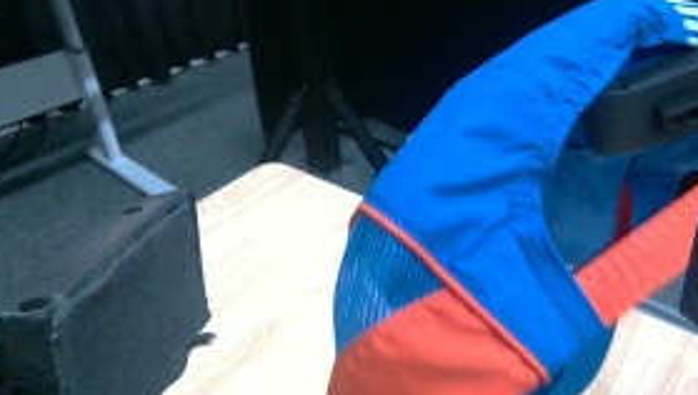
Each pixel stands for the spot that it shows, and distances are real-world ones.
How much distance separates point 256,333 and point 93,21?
2.041 metres

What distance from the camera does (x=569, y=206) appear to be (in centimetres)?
17.0

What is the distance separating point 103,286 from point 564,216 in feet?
0.462

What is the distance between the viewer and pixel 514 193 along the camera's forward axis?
12.2cm

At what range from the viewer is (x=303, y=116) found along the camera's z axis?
1.629 meters

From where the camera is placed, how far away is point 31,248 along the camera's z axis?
1525 millimetres

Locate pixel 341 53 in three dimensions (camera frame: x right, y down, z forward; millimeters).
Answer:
(-19, -441, 1673)

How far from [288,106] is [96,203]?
653 millimetres

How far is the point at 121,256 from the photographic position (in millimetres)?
75

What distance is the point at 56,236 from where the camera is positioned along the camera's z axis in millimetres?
1560

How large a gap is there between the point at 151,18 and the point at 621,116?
7.876 ft

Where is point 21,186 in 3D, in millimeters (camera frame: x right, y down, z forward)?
(-1024, -36, 1786)

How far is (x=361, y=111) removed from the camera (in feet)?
5.937

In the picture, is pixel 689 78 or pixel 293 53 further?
pixel 293 53

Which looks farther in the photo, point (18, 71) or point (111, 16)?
point (111, 16)

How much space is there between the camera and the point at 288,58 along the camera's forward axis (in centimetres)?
153.8

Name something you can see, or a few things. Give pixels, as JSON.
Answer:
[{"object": "strap", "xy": [689, 228]}]

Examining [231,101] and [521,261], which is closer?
[521,261]
